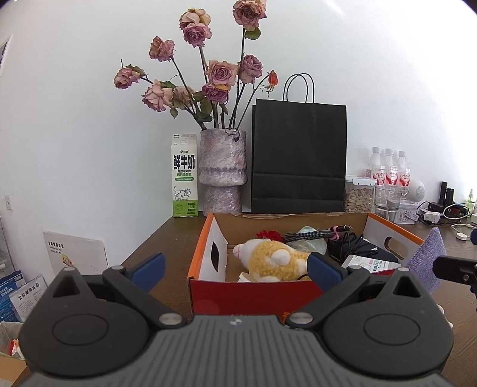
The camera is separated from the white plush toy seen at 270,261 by 0.25 m.
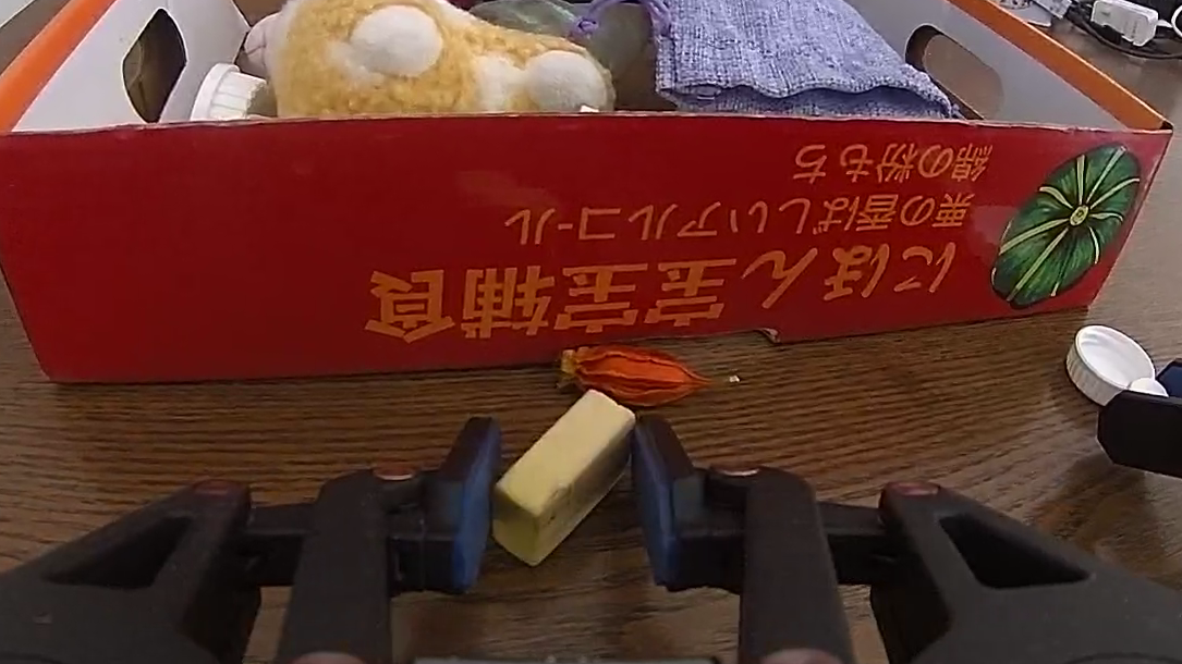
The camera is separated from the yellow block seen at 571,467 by 0.15 m.
